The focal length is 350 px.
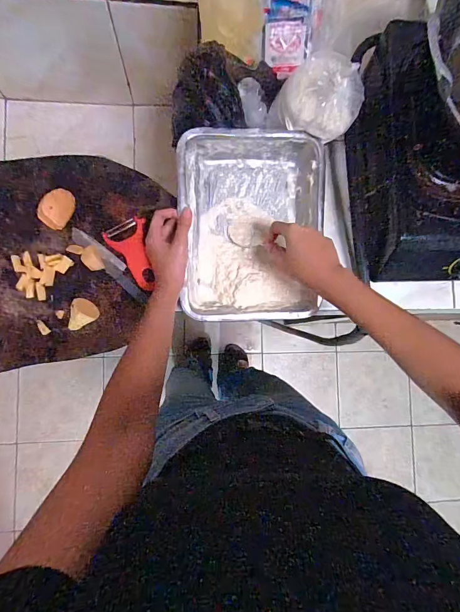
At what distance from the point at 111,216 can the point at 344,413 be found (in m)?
1.185

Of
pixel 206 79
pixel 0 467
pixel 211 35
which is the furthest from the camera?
pixel 0 467

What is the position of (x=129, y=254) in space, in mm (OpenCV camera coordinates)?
(-153, -79, 532)

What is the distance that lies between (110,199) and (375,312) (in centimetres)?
41.1

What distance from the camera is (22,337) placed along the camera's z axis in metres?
0.505

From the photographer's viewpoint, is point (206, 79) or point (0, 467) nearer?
point (206, 79)

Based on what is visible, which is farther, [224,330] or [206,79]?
[224,330]

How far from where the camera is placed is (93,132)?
851 millimetres

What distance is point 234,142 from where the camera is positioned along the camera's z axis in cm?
52.0

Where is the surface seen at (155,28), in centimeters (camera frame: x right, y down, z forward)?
(-14.2, -52.6, 66.3)

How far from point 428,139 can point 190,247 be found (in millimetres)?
366

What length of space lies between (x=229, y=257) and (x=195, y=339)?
0.774 meters

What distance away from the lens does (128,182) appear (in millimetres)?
537

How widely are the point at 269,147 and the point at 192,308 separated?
0.899ft

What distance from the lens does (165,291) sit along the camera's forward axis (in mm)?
467

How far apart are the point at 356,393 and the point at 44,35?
138.7 cm

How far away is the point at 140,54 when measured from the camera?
0.700 m

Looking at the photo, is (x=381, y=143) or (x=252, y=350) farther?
(x=252, y=350)

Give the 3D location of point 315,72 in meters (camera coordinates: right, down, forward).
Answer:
(0.114, -0.311, 0.466)

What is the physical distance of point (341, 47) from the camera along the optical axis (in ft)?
2.053

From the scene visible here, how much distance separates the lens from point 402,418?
1.314 meters

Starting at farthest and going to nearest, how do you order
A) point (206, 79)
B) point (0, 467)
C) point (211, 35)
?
point (0, 467), point (211, 35), point (206, 79)

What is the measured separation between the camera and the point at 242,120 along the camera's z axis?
497mm
